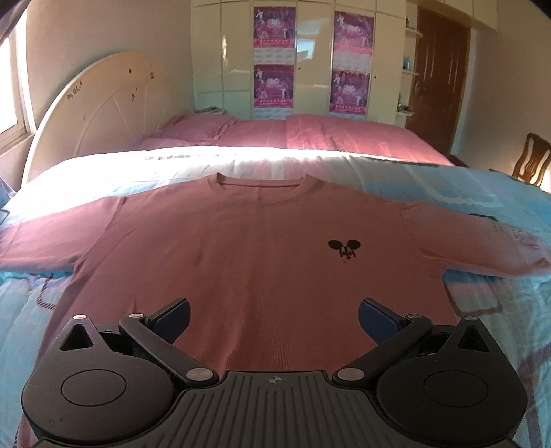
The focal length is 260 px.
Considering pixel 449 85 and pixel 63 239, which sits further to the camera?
pixel 449 85

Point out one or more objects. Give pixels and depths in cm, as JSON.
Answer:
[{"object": "pink long-sleeved shirt", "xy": [248, 248], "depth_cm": 35.2}, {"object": "white headboard", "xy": [103, 114], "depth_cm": 96.1}, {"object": "pink blanket", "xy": [310, 134], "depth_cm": 141.6}]

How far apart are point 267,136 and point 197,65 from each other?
1.334 metres

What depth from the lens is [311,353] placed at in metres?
0.238

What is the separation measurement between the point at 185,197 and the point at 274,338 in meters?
0.306

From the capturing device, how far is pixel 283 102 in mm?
2285

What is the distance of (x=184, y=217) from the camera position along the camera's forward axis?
400 mm

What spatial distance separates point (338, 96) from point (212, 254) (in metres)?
2.515

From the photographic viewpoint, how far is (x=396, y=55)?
75.53 inches

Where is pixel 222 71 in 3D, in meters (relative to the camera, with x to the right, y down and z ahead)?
(-0.519, -1.632, 2.050)

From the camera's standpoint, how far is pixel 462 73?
86.46 inches

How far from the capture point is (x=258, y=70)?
2074mm

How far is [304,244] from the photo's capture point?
0.358m

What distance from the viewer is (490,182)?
1.839ft

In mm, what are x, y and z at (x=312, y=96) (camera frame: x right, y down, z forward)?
(352, -1441, 2258)

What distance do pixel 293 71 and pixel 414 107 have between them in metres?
1.640

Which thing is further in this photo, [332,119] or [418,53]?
[418,53]

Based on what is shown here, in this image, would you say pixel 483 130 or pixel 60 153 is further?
pixel 483 130
